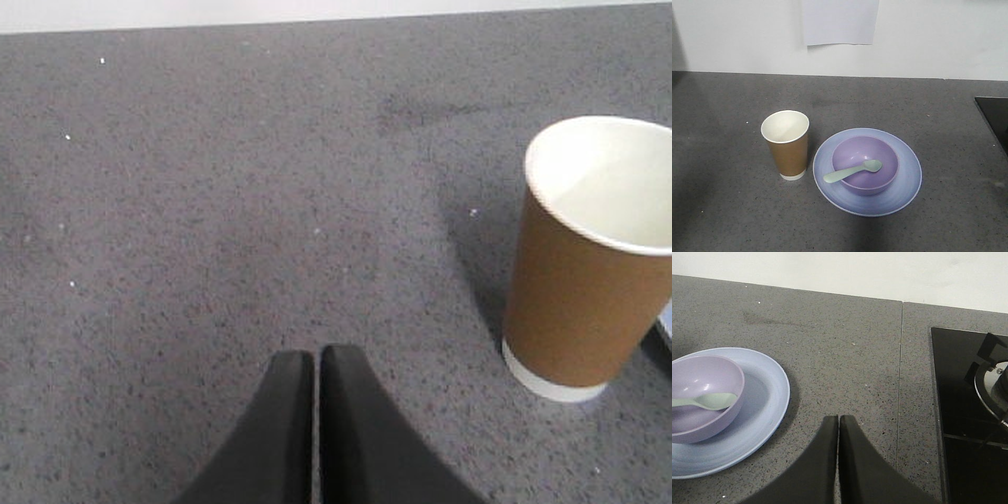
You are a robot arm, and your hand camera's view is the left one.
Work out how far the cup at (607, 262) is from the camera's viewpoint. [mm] ~300 mm
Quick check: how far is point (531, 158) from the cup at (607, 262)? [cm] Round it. ~6 cm
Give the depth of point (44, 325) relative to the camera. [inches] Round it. ~16 in
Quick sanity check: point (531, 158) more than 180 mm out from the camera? yes
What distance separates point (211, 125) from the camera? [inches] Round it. ~22 in
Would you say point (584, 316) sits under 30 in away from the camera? yes
